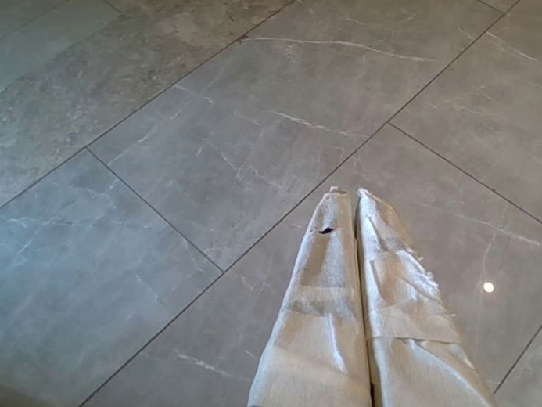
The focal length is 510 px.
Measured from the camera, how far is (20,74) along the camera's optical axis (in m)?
1.077

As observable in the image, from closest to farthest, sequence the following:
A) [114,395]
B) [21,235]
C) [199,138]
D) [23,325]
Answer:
[114,395]
[23,325]
[21,235]
[199,138]

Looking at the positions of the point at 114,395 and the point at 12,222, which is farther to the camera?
the point at 12,222

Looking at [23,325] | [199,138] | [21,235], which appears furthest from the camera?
[199,138]

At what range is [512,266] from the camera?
770 millimetres

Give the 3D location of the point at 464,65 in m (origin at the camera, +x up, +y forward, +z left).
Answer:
(0.277, 1.013, -0.388)

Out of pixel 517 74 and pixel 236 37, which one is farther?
pixel 236 37

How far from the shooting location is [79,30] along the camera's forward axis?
114.2cm

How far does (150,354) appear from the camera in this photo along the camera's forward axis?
736mm

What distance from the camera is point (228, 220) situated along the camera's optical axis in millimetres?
851

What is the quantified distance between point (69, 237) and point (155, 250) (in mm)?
146

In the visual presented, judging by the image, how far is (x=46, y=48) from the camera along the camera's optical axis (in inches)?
44.00

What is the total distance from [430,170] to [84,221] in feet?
1.960

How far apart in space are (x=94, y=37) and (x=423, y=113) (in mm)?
712

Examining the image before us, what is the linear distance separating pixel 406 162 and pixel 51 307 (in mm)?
629

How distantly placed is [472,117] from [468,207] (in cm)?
20.3

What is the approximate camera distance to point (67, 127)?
988mm

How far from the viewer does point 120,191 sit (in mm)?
897

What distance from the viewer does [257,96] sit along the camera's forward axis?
1000mm

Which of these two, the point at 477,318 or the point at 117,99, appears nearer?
the point at 477,318

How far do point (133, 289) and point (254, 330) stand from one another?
0.203 metres

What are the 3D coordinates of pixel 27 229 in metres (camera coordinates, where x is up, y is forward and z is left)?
(-0.045, 0.866, 0.404)

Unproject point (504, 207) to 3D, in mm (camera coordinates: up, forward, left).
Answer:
(-6, 829, -391)
